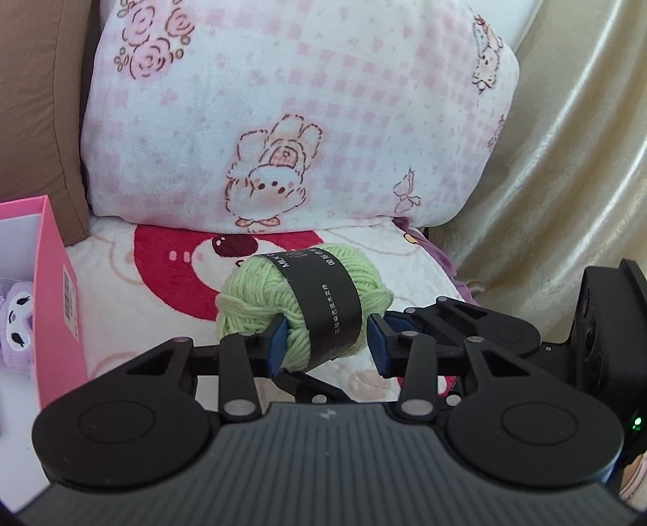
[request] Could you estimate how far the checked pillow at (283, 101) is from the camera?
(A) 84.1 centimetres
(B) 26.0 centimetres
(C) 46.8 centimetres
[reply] (B) 26.0 centimetres
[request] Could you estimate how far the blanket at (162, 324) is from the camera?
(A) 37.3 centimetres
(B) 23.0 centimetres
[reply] (B) 23.0 centimetres
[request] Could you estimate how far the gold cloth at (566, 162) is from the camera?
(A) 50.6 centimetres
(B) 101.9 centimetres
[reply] (A) 50.6 centimetres
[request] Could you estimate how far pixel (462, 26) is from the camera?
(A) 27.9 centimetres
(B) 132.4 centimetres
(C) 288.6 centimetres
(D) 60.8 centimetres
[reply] (A) 27.9 centimetres
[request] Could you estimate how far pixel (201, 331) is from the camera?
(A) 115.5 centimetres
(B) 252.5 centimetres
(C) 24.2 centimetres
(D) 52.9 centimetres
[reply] (C) 24.2 centimetres
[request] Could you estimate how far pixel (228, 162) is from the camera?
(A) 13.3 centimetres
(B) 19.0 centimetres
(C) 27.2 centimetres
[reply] (C) 27.2 centimetres
